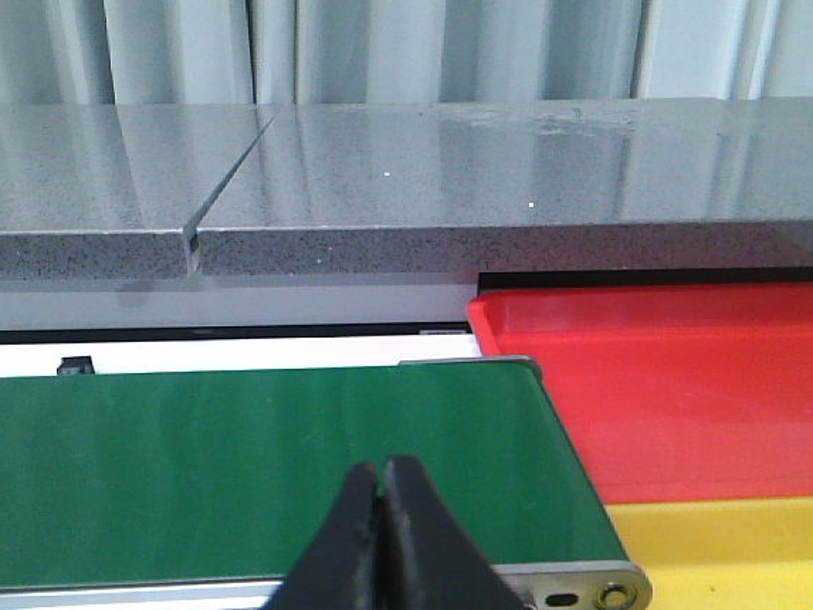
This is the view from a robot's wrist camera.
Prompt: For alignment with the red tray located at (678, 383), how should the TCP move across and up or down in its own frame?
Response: 20.7 cm right, 14.2 cm down.

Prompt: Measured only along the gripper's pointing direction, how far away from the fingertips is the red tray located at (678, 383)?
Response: Approx. 35.2 cm.

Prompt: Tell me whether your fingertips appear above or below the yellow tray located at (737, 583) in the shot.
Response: Above.

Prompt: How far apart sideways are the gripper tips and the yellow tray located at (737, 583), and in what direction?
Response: 16.5 cm right.

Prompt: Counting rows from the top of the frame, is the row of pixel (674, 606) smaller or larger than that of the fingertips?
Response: Larger.

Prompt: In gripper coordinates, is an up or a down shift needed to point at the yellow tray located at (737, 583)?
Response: Down.

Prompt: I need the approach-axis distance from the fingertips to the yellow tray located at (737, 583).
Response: Approx. 17.1 cm.

